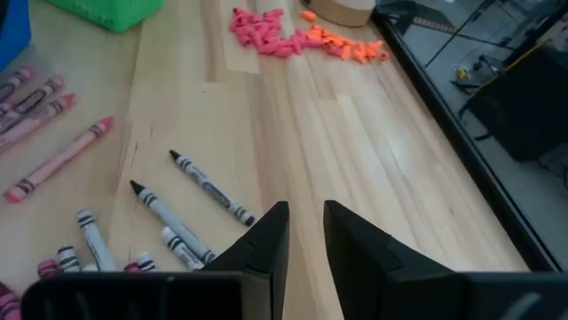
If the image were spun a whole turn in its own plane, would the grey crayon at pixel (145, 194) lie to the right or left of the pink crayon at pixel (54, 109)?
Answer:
right
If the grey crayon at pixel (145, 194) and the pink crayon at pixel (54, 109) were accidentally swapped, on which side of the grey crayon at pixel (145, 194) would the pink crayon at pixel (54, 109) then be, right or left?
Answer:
right
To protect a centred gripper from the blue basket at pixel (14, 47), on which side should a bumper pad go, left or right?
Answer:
left
